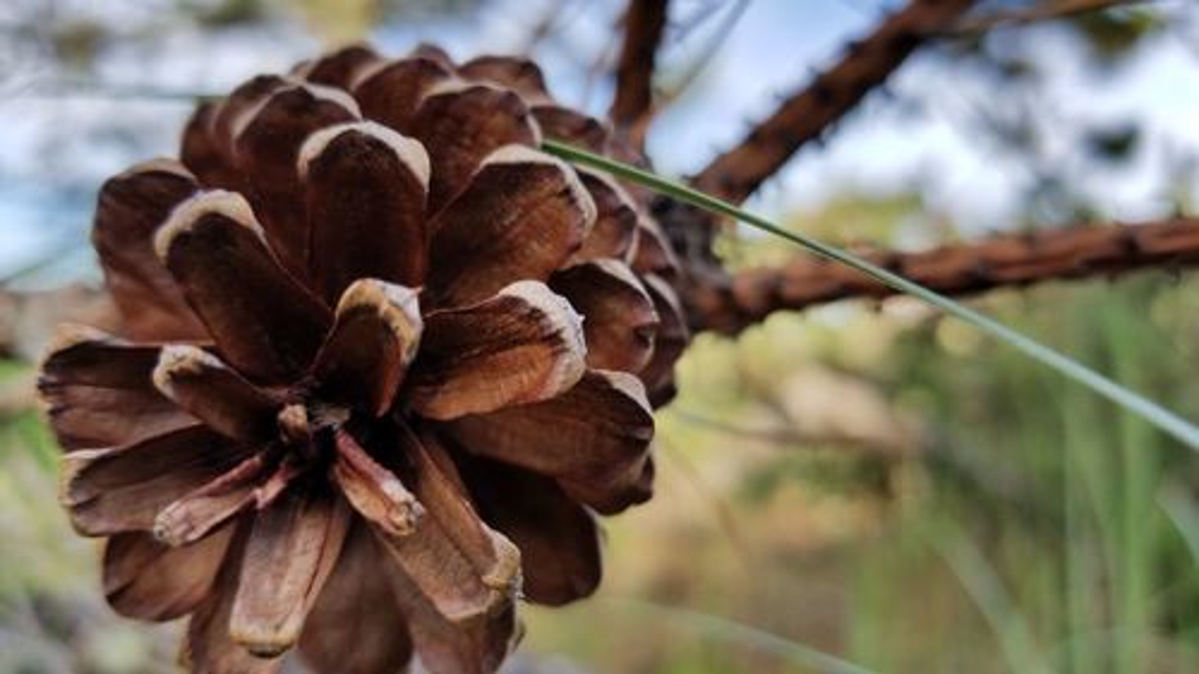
the pine cone located at (368, 365)_width: 0.065 m
